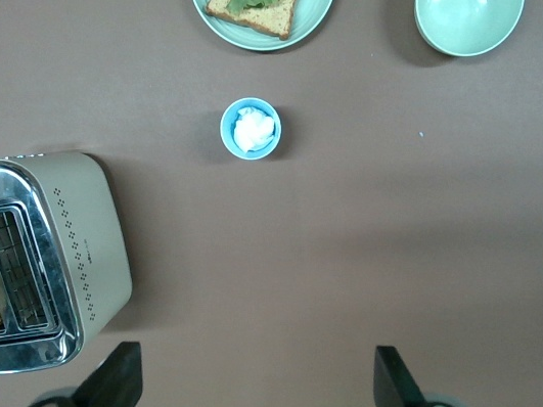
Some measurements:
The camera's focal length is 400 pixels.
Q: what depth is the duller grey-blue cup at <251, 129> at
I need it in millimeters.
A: The depth is 541 mm.
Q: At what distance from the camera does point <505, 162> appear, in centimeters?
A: Estimated at 57.7 cm.
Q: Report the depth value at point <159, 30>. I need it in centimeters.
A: Depth: 57.0 cm.
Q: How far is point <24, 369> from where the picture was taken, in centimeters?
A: Around 48.2 cm.
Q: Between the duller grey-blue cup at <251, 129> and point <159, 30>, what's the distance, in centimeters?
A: Straight line: 19.7 cm.
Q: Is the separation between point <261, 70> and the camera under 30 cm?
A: no
